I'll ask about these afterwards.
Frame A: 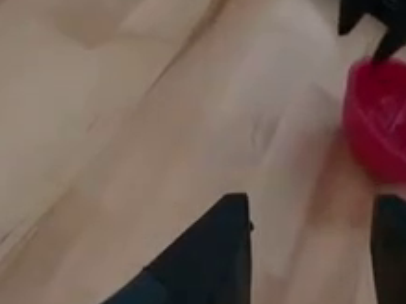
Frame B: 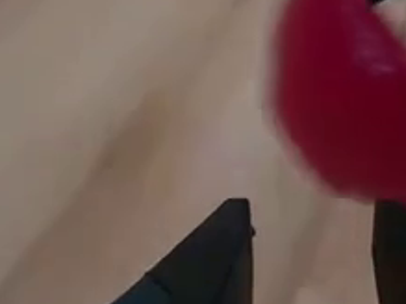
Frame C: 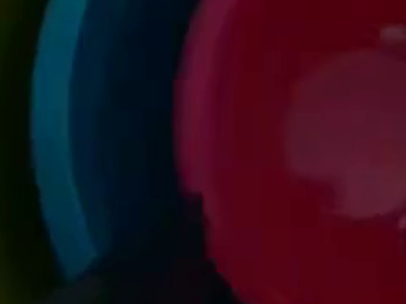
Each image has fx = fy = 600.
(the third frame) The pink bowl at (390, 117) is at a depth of 16.3 centimeters.
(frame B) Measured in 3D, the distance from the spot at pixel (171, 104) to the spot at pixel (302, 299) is 14.6 centimeters.
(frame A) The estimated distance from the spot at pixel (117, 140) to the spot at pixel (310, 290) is 15.1 centimeters.
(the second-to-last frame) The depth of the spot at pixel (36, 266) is 30.8 centimeters.
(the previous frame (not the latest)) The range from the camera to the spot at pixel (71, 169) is 34.1 centimeters.
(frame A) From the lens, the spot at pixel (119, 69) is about 42.0 centimeters away.
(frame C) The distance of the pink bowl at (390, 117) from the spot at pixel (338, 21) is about 3.1 centimeters.
